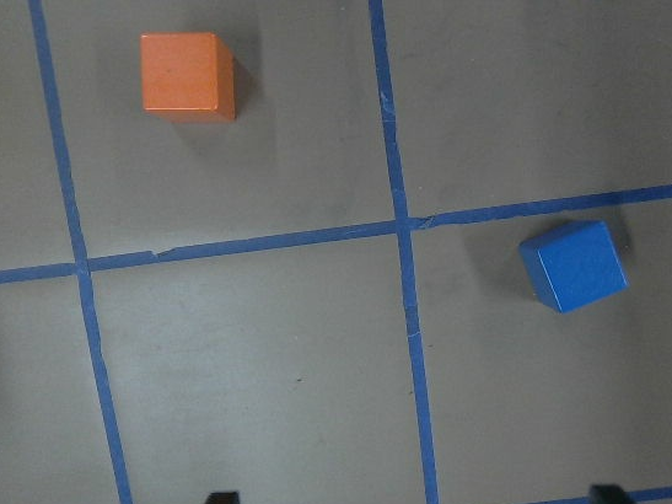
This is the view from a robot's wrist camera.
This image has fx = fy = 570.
Looking at the blue block at x=571, y=263, how wide is it? I need it in inches.
=> about 2.3 inches
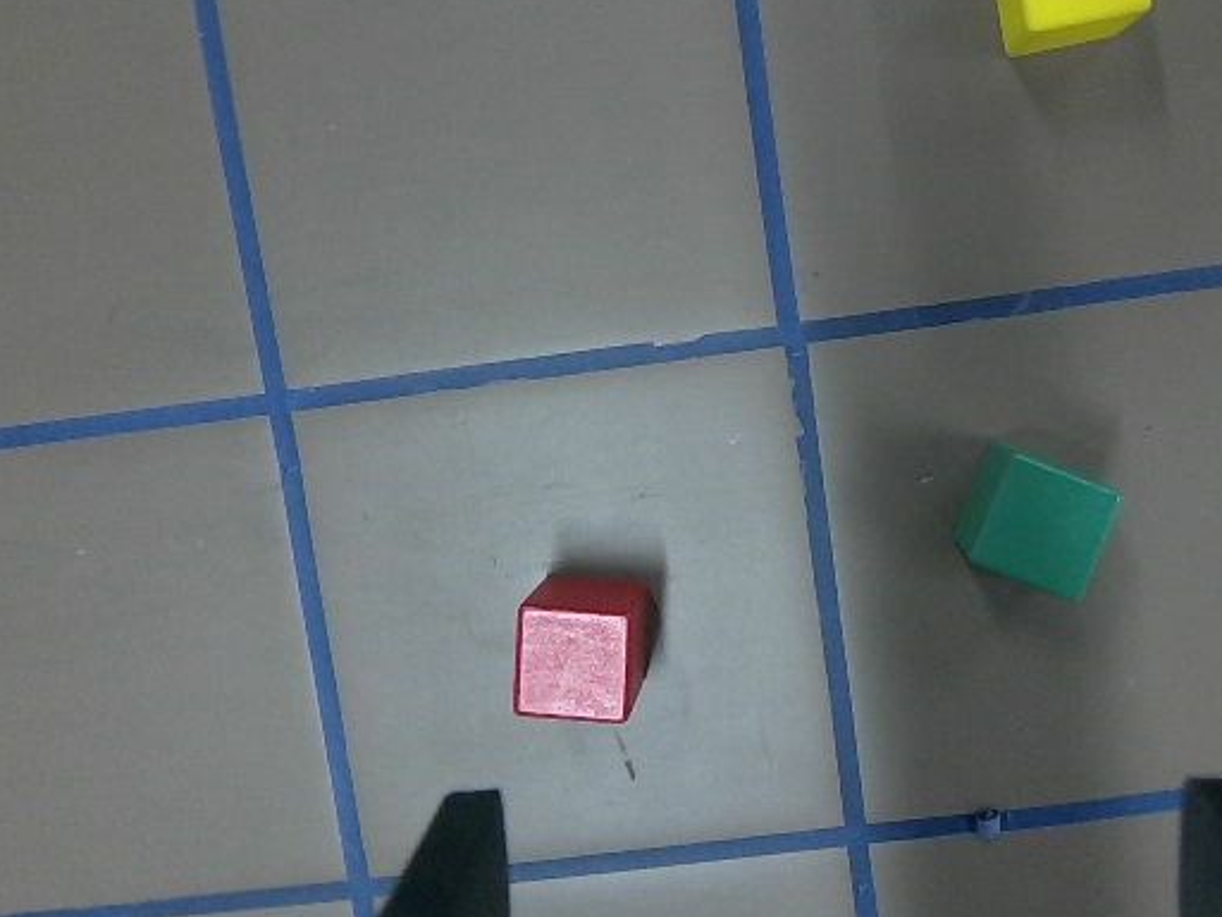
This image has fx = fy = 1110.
Looking at the red block at x=585, y=626, how wide is it? I need it in inches.
=> about 2.2 inches
